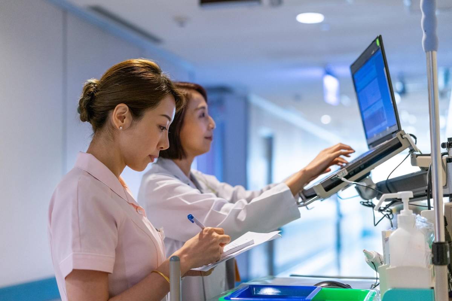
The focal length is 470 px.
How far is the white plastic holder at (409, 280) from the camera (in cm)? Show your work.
Edges: (379, 282), (431, 282)
True size: about 11.0 cm
Apparent size = 431 - 379 = 52 px
Depth = focal length * true size / apparent size = 470 * 11.0 / 52 = 99.4 cm
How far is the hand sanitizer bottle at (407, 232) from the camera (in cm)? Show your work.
Edges: (393, 192), (413, 266)
True size: about 16.3 cm
Apparent size = sqrt((413 - 393)^2 + (266 - 192)^2) = 77 px
Depth = focal length * true size / apparent size = 470 * 16.3 / 77 = 99.5 cm
